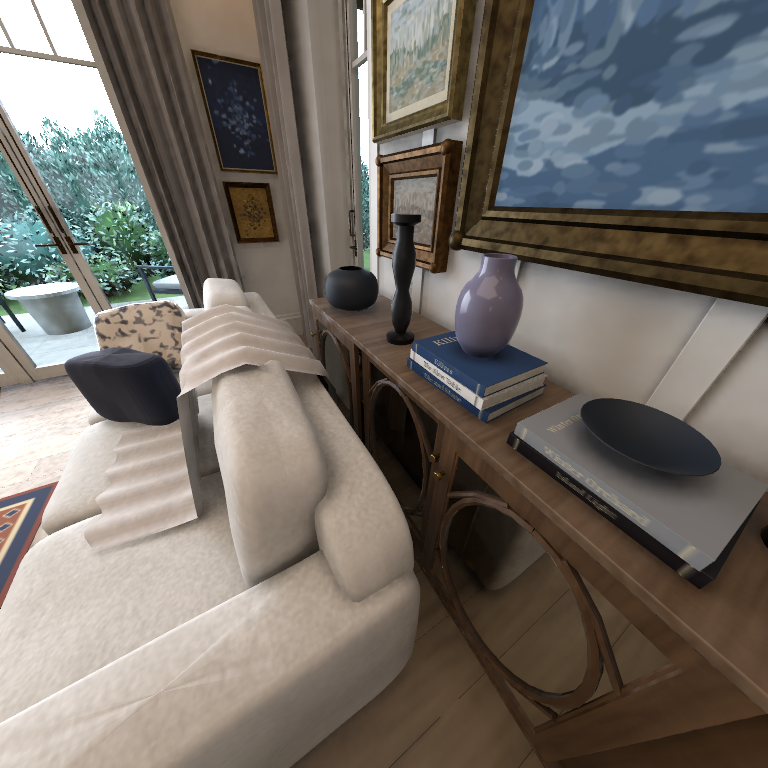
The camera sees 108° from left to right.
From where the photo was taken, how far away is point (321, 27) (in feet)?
5.145

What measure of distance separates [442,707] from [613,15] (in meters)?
1.806

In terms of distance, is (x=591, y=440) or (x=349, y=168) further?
(x=349, y=168)

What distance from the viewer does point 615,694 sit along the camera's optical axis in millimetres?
486

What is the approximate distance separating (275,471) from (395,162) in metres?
1.286

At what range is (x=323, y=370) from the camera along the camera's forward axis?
3.378 feet

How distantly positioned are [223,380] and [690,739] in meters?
1.104

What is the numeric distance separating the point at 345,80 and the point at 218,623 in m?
2.593

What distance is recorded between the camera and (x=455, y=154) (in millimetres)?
912

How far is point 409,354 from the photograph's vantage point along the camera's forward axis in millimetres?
980

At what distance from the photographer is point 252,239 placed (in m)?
2.612

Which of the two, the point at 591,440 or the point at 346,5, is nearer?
the point at 591,440

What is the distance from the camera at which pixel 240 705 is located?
0.442 m

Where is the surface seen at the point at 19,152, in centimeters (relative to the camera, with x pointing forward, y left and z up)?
(182.6, 241.2, 153.2)

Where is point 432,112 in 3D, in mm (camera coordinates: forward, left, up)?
(943, -166, 928)

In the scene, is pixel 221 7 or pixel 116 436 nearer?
pixel 116 436

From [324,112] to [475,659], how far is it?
2899 millimetres

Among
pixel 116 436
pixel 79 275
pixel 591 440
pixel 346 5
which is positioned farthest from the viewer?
pixel 79 275

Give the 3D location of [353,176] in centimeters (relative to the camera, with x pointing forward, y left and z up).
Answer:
(192.9, 21.3, 145.1)

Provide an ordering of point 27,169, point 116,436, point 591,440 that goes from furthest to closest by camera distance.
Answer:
point 27,169
point 116,436
point 591,440

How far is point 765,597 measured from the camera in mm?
383

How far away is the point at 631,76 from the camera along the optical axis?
0.536m

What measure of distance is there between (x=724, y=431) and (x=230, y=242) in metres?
3.044
